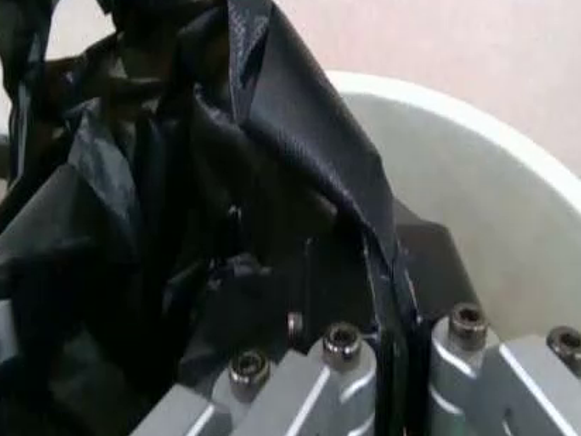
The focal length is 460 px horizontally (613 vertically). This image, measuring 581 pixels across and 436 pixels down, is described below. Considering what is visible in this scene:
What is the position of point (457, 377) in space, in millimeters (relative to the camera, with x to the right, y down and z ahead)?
(33, 23, 87)

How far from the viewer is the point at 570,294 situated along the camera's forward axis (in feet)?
0.596

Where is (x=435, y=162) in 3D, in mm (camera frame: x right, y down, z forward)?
(71, -20, 219)

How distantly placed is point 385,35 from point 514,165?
251 mm

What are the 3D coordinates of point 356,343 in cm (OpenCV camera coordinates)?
(1.3, 1.8, 8.5)

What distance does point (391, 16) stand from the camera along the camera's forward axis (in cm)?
40.5

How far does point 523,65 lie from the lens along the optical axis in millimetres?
407

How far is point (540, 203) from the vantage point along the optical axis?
0.605 ft

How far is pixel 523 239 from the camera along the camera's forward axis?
0.636 feet

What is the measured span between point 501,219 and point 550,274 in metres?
0.027

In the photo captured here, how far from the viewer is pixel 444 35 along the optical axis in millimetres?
406

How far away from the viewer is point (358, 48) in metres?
0.428

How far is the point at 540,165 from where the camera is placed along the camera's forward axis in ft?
0.605

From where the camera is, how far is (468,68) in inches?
16.52

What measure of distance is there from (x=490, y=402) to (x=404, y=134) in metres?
0.154
